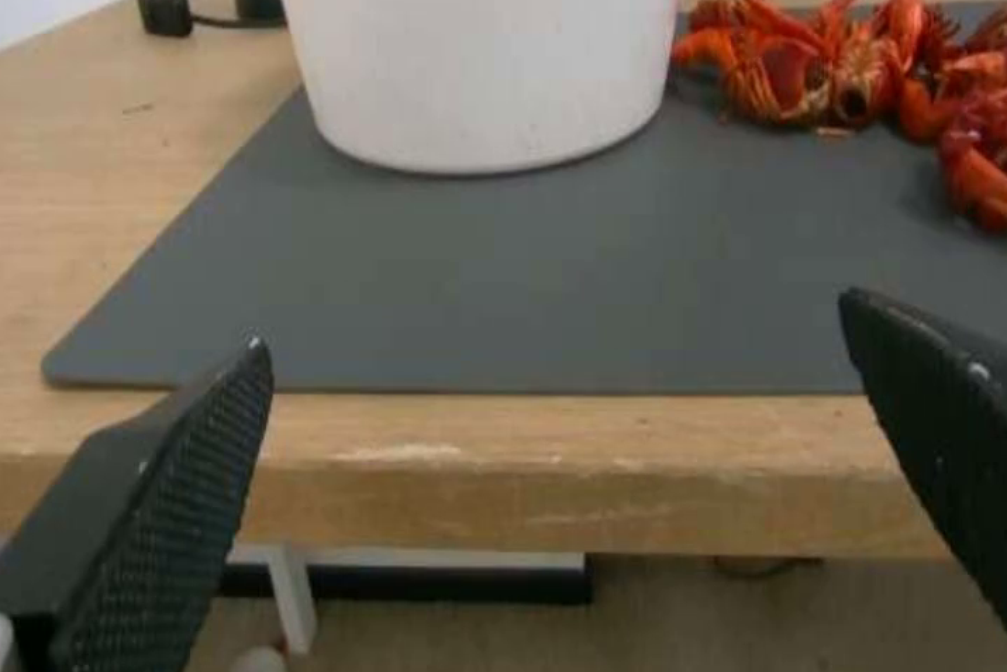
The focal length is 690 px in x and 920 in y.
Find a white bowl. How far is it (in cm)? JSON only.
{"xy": [482, 4], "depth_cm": 26.1}
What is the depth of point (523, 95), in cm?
28.1
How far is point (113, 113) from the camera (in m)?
0.426
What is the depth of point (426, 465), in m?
0.170
